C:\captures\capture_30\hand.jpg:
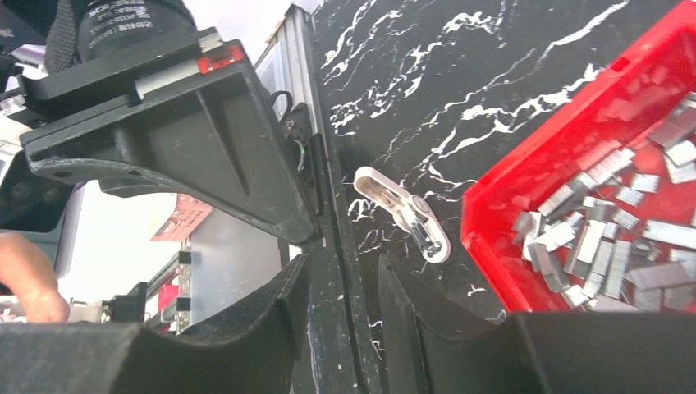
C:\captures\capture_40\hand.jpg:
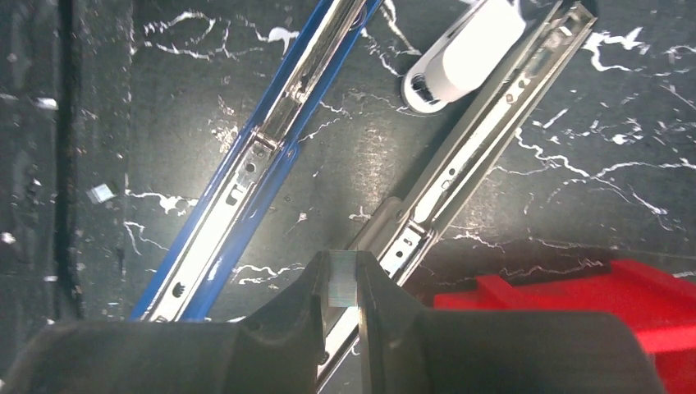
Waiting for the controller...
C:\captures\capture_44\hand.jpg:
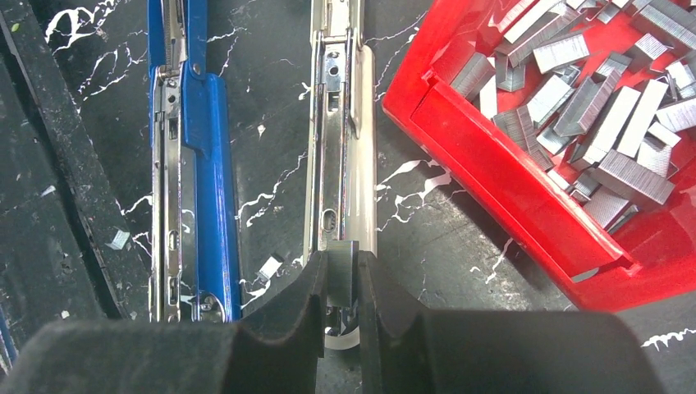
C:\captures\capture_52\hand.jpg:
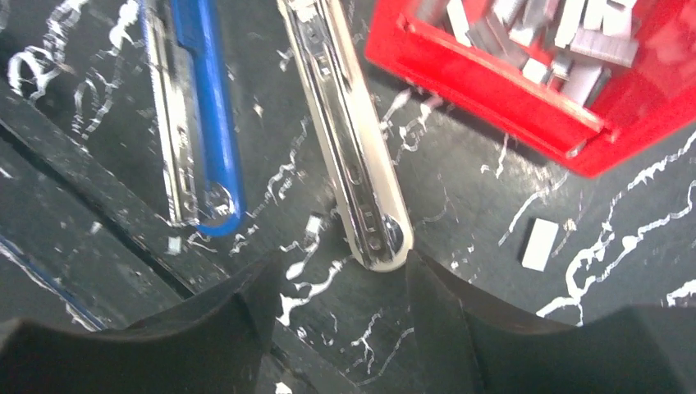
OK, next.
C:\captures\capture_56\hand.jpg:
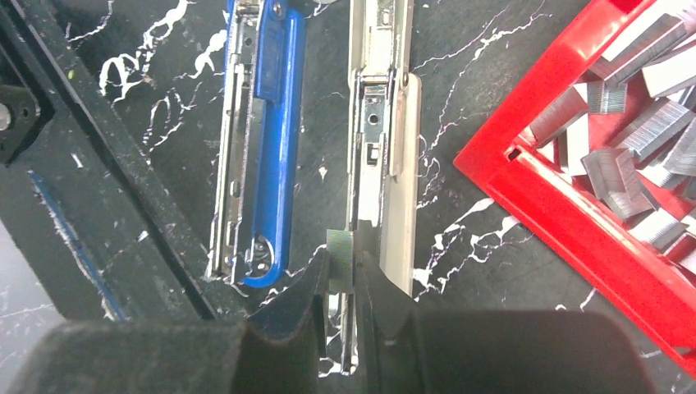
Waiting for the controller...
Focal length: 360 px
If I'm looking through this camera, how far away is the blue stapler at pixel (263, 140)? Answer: 183 mm
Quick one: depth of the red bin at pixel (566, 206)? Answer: 120 mm
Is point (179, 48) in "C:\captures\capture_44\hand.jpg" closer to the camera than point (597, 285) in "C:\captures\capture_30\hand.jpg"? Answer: yes
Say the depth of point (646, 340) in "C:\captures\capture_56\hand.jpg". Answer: 155 mm
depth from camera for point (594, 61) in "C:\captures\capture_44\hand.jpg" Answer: 167 mm
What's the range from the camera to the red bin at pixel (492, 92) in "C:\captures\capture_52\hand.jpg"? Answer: 153 mm
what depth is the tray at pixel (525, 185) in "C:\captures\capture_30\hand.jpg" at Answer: 240 mm
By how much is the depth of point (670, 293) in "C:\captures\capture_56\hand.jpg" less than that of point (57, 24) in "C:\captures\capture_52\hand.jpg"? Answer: 103 mm
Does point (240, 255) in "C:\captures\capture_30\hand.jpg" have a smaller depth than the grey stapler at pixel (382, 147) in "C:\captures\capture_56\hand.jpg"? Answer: no
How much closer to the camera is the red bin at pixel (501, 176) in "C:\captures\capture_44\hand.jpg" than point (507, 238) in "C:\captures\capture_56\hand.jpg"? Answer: 33 mm
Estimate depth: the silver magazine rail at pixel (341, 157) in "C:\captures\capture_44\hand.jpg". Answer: 164 mm
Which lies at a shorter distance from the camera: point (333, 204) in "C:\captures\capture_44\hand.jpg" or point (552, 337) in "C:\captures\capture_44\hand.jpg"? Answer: point (552, 337) in "C:\captures\capture_44\hand.jpg"
